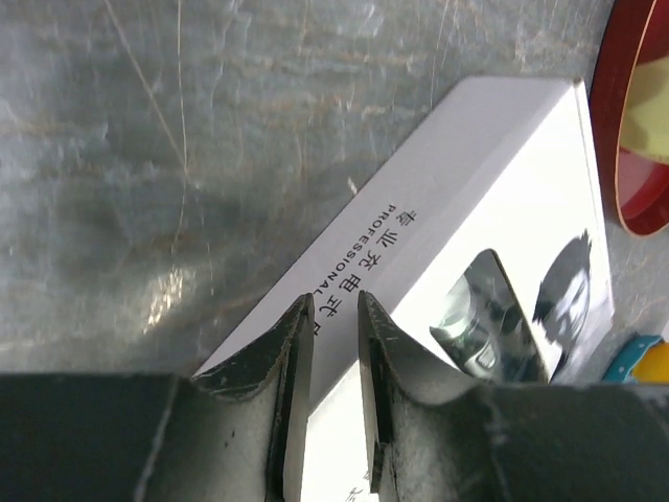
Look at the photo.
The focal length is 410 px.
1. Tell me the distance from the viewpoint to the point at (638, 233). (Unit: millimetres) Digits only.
383
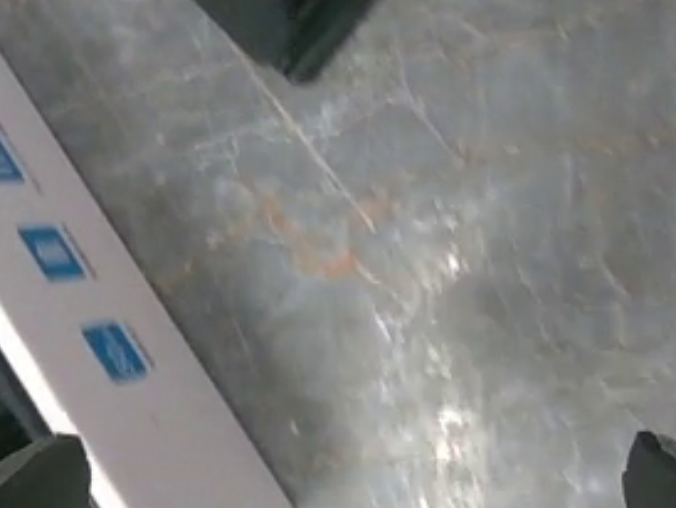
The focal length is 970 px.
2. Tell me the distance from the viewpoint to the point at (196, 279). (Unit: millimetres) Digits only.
261
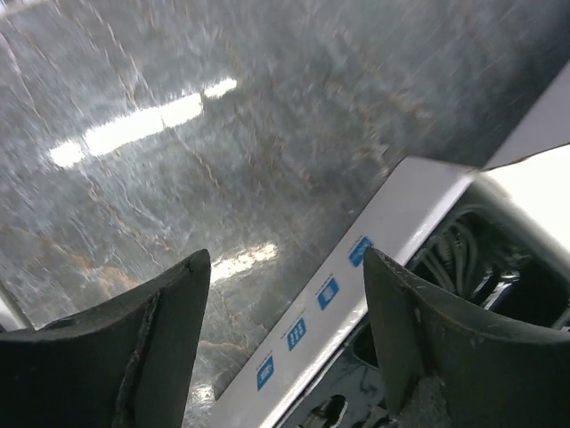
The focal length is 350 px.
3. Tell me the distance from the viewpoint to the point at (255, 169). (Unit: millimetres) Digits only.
197
